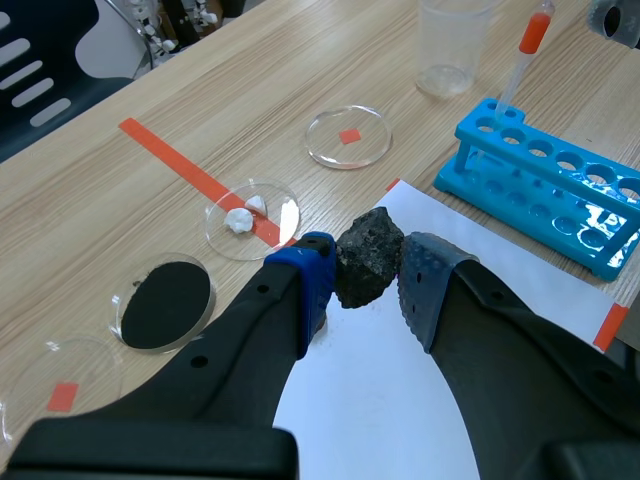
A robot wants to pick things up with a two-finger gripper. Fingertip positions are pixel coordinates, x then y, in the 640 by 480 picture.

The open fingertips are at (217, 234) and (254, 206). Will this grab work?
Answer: No

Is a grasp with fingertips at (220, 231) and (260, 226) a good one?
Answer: Yes

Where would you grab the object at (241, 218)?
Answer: [[212, 212], [271, 237]]

